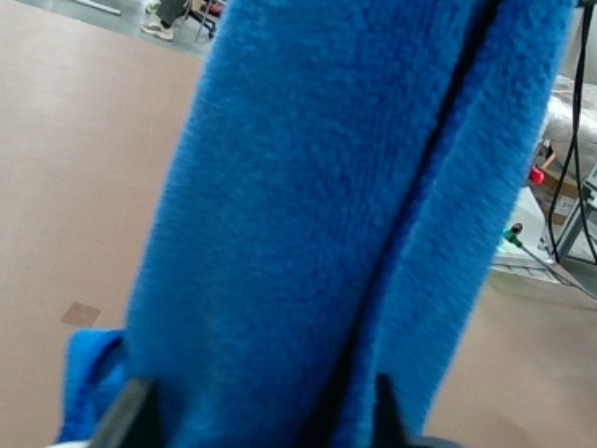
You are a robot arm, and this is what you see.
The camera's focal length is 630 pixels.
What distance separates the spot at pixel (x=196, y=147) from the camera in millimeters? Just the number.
130
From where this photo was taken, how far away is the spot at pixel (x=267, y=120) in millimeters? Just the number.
122
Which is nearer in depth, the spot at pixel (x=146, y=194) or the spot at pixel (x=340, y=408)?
spot at pixel (x=340, y=408)
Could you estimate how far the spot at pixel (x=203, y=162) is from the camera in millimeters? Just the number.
131
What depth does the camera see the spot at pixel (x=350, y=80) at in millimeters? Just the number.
117
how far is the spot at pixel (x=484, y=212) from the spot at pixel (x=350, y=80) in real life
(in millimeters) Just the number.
43
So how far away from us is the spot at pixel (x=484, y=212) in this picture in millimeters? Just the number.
135
